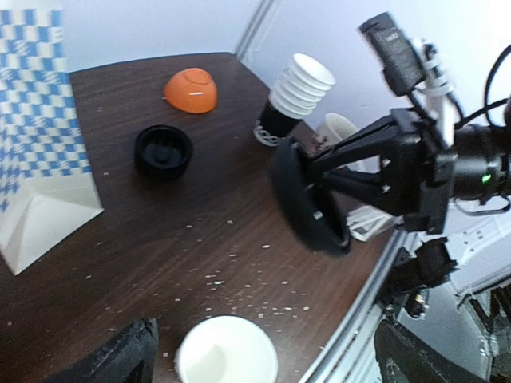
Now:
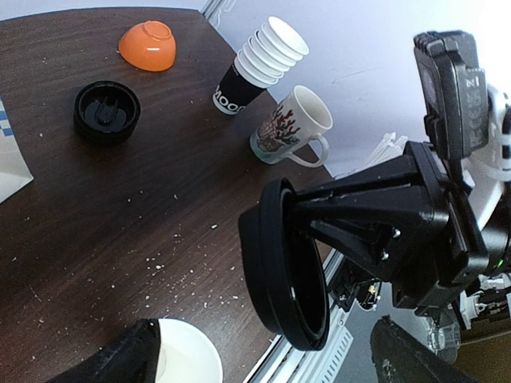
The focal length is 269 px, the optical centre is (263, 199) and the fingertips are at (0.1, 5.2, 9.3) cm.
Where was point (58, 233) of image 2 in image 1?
[127, 255]
